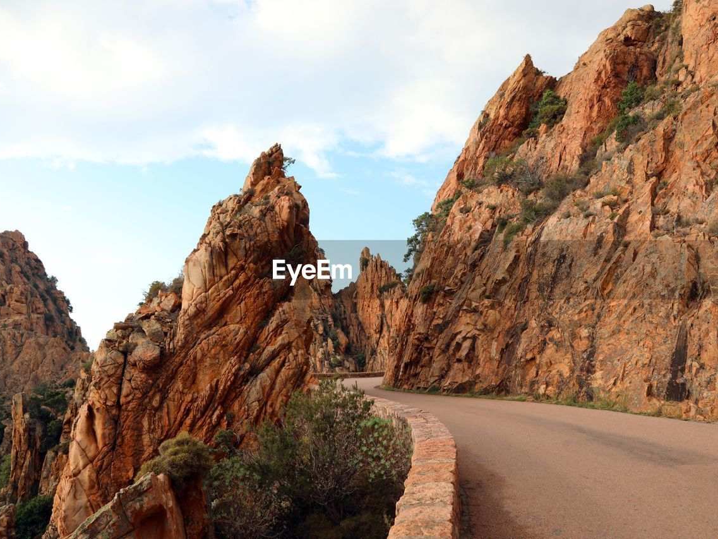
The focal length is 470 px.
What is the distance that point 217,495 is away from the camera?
1107 cm

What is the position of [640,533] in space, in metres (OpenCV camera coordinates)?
(2.59, 2.42, 4.23)

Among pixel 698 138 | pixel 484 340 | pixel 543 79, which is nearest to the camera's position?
pixel 698 138

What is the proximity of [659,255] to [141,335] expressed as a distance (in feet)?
63.7

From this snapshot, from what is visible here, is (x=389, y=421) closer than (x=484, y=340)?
Yes

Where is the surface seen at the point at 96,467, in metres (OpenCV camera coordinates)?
(-9.80, 7.41, 17.88)

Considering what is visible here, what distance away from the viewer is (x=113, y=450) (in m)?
18.2

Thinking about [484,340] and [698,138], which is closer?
[698,138]

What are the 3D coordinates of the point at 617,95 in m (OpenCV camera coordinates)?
(13.45, -9.07, 24.02)

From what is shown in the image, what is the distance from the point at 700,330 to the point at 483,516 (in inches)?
397

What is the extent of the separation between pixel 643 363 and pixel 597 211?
7019 millimetres

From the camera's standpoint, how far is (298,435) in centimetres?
1051

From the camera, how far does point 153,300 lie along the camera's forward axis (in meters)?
22.9

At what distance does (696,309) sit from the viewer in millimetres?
12161

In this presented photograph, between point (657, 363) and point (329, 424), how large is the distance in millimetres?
9094

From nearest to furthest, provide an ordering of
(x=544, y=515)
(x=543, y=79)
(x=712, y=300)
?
1. (x=544, y=515)
2. (x=712, y=300)
3. (x=543, y=79)

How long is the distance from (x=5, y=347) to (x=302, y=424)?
2725 inches

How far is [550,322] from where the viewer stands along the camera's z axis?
1715 centimetres

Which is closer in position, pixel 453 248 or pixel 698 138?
pixel 698 138

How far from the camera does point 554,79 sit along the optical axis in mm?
30387

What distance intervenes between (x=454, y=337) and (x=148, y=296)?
16882 millimetres

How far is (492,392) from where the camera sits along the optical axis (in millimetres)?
18349

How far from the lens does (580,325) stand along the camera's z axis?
51.8ft
